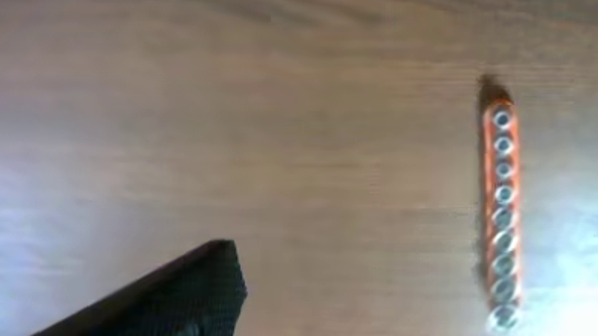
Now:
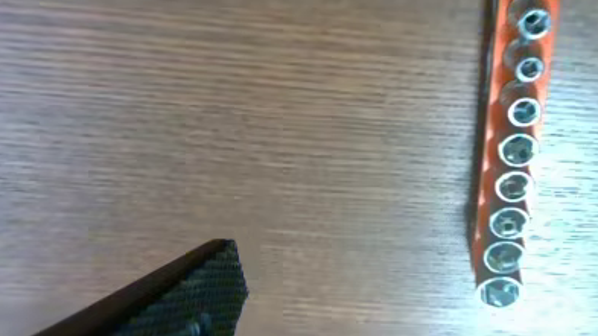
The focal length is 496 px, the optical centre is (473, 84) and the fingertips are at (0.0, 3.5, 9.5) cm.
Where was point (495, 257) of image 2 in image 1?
[500, 292]
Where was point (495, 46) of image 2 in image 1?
[486, 158]
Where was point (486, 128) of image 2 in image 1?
[486, 207]
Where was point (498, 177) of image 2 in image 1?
[494, 236]
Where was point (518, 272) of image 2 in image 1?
[516, 302]
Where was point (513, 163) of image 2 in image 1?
[503, 226]
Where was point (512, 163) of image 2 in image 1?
[502, 226]
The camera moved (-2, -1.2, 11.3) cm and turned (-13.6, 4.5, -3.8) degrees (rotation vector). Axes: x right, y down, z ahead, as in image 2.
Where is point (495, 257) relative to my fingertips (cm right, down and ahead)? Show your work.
Match in image 1: (500, 292)
Lens distortion: small
Without the rotation = (500, 292) rotated by (13.6, -4.5, 3.8) degrees = (451, 164)
Shift in y = 164 - 257 = -93 px
Pixels from centre = 164 - 84 = 80 px
Depth = (focal length · move down - pixels from centre · move ahead) / shift = (496 · (-1.2) - 80 · 11.3) / (-93) = (-595.2 - 904) / (-93) = -1499.2 / (-93) = 16.1 cm
Right of the camera = (x - centre x) · depth / focal length = (495 - 473) · 16.1 / 496 = 0.7 cm
Down from the camera = (y - centre y) · depth / focal length = (257 - 84) · 16.1 / 496 = 5.6 cm
Offset = (right, down, depth) - fingertips = (0.7, 5.6, 16.1) - (0.0, 3.5, 9.5) = (0.7, 2.1, 6.6) cm
Between the fingers? no
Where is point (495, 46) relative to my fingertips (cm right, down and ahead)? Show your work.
Match in image 1: (486, 158)
Lens distortion: small
Without the rotation = (486, 158) rotated by (13.6, -4.5, 3.8) degrees = (446, 39)
Shift in x = 446 - 495 = -49 px
Pixels from centre = 446 - 473 = -27 px
Depth = (focal length · move right - pixels from centre · move ahead) / shift = (496 · (-2) - (-27) · 11.3) / (-49) = (-992 - (-305.1)) / (-49) = -686.9 / (-49) = 14.0 cm
Right of the camera = (x - centre x) · depth / focal length = (495 - 473) · 14.0 / 496 = 0.6 cm
Down from the camera = (y - centre y) · depth / focal length = (46 - 84) · 14.0 / 496 = -1.1 cm
Offset = (right, down, depth) - fingertips = (0.6, -1.1, 14.0) - (0.0, 3.5, 9.5) = (0.6, -4.6, 4.5) cm
Between the fingers? no
